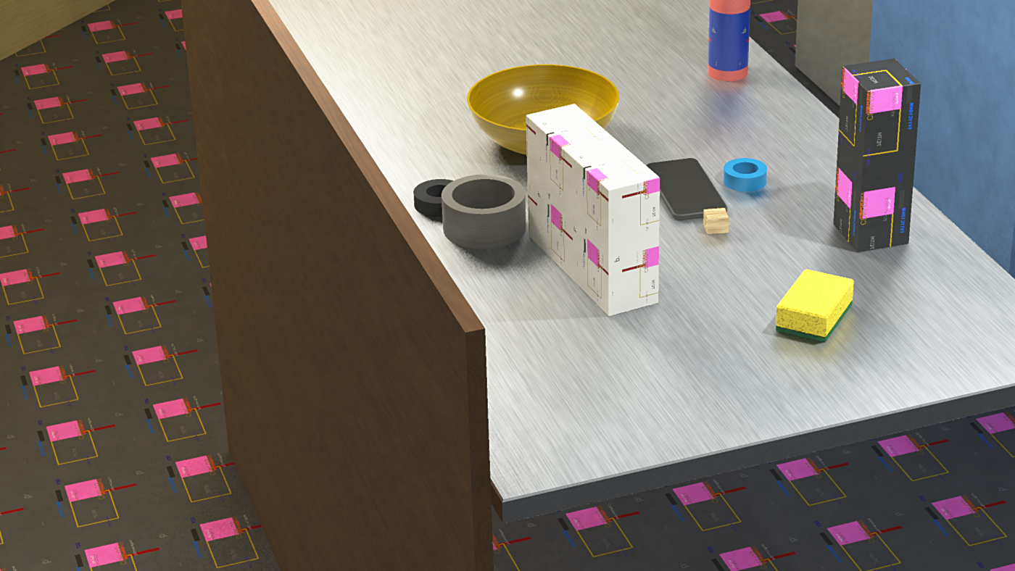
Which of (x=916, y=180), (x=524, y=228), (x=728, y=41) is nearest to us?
(x=524, y=228)

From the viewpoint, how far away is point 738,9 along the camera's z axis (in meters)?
3.010

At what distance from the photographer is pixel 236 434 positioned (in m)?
3.625

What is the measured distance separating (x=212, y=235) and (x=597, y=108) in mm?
797

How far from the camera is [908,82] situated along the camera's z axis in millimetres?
2560

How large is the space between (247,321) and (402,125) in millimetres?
494

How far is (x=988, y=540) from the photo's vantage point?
11.428 ft

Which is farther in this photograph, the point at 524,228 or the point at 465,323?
the point at 524,228

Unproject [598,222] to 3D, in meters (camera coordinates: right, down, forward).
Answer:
(0.102, -0.070, 2.504)

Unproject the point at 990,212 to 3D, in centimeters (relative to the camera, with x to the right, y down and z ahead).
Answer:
(89.4, -13.5, 415.4)

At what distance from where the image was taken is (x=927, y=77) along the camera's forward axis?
428.9 centimetres

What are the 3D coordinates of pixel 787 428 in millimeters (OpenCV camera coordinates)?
(292, 149, 2340)

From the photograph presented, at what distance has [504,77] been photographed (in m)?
2.964

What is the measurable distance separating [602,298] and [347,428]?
39.8cm

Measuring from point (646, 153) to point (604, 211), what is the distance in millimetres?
416

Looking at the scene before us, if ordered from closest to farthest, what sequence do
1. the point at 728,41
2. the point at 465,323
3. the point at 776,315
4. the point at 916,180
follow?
the point at 465,323, the point at 776,315, the point at 728,41, the point at 916,180

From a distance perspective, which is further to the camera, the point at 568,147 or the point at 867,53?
the point at 867,53

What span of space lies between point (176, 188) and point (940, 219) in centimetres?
219.2

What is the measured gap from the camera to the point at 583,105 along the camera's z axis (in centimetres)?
295.5

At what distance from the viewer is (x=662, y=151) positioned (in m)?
2.887

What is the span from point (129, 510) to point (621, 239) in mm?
1391

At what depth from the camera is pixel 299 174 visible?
8.950 feet

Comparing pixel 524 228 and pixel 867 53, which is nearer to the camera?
pixel 524 228
